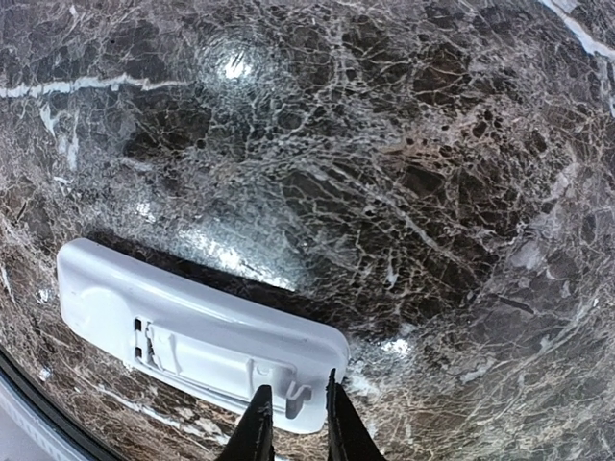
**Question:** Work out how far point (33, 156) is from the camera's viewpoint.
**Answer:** 0.133 metres

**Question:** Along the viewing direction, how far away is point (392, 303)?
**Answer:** 0.110 metres

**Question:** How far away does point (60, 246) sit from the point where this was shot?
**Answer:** 0.140 metres

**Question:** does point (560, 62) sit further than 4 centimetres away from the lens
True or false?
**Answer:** true

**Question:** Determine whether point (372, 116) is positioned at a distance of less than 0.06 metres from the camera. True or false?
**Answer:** false

